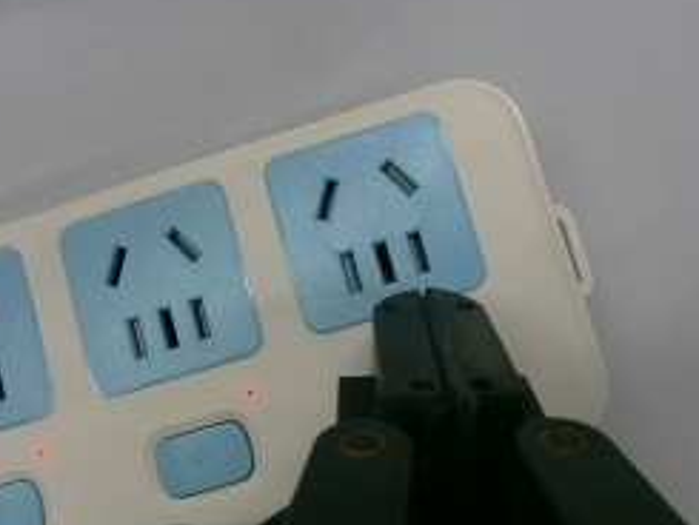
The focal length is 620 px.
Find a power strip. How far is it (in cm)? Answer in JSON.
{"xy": [198, 343], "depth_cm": 11.5}
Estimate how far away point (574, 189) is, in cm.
14.0
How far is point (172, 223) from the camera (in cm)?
11.7
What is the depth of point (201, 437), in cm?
11.3
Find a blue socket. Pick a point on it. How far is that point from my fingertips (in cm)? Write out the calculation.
Where the fingertips would meet: at (426, 341), depth ≈ 11.4 cm
Blue socket: at (375, 221), depth ≈ 11.3 cm
Ahead = object depth − fingertip depth = 11.3 − 11.4 = -0.1 cm
Right of the fingertips ≈ -0.9 cm
Down from the fingertips ≈ -2.2 cm
Total distance = √(ahead² + right² + down²) = √((-0.1)² + (-0.9)² + (-2.2)²) = 2.4 cm
